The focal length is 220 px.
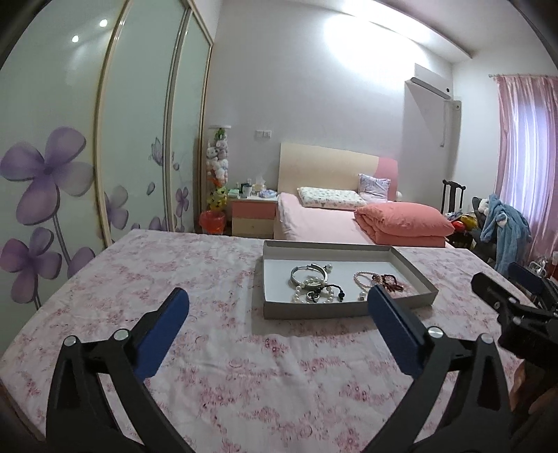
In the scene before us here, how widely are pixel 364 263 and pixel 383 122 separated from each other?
98.56 inches

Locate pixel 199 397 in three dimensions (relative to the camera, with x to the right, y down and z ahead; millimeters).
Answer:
(-84, 182, 163)

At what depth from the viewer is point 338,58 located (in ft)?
6.36

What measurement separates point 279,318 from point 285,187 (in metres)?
2.14

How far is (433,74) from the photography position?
5.989 ft

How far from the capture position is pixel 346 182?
93.63 inches

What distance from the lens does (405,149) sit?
235.9 cm

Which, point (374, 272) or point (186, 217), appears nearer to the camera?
point (374, 272)

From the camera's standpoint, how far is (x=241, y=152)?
2.27 m

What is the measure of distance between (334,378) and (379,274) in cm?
29.0

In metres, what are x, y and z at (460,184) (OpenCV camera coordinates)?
(2.677, -0.610, 2.264)

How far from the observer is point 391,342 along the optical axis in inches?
2.97

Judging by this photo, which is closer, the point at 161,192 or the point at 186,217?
the point at 161,192

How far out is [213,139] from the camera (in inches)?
81.16

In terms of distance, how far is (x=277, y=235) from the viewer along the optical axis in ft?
6.30

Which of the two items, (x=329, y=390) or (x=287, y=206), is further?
(x=287, y=206)

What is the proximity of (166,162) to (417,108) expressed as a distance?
10.104 feet

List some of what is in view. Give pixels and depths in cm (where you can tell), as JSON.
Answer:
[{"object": "shallow grey tray", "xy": [412, 268], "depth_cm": 41.2}, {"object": "silver bangle", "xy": [308, 270]}, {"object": "pink floral tablecloth", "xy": [209, 278], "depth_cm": 37.8}, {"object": "pink bed", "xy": [331, 219], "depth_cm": 174.1}, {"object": "nightstand", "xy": [252, 215], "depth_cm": 217.0}]
